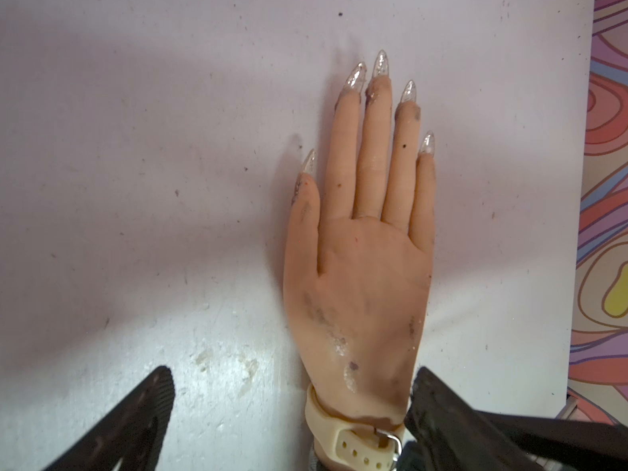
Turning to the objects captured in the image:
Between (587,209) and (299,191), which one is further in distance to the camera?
(587,209)

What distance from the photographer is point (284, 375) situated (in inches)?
6.29

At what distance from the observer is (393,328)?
0.492ft

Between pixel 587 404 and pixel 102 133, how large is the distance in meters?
0.821

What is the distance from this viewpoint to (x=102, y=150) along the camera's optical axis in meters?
0.096

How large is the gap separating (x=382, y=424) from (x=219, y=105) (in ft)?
0.561

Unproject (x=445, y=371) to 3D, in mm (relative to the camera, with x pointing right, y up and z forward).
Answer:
(123, -121, 272)

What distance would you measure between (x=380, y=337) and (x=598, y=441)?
86 millimetres

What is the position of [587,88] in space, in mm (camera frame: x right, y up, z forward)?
(440, 225, 479)

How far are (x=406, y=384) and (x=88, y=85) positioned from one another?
7.58 inches

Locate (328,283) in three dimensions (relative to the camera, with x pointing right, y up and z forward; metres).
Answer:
(0.007, -0.023, 0.139)

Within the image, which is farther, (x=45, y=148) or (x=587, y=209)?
(x=587, y=209)

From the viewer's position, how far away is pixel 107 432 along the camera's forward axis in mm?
62

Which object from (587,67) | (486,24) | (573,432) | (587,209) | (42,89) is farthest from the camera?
(587,209)

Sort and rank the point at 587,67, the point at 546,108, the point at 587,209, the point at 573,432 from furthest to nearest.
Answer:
1. the point at 587,209
2. the point at 587,67
3. the point at 546,108
4. the point at 573,432

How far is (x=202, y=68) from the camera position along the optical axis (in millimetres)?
115

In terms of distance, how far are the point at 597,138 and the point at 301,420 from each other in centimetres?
69.2

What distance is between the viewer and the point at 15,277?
84 mm

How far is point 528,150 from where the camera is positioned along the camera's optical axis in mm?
347

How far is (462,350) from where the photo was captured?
28.8 cm

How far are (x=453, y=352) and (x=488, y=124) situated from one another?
213 mm

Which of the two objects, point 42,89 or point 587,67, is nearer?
point 42,89

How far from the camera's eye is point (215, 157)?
0.122 metres
